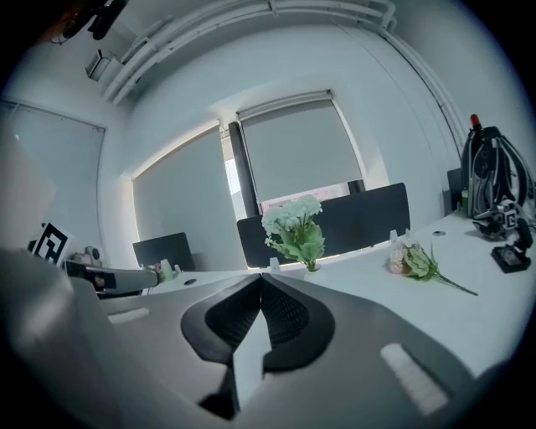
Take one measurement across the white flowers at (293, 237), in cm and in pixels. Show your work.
Actual size ≈ 12.3 cm
Opposite edges: (290, 201), (295, 261)
Size in the image = √((295 − 290)² + (261 − 201)²) = 60 px
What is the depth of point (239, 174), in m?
0.856
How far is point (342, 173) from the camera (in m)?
0.690
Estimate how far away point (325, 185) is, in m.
0.715
